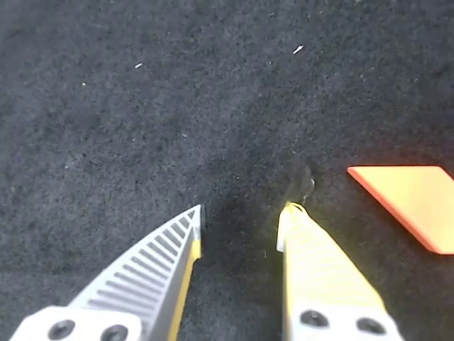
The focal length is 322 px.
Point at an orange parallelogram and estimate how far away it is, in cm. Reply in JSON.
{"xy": [415, 202], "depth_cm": 13.0}
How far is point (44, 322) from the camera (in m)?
0.073
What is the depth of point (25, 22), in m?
0.134
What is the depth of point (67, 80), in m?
0.135
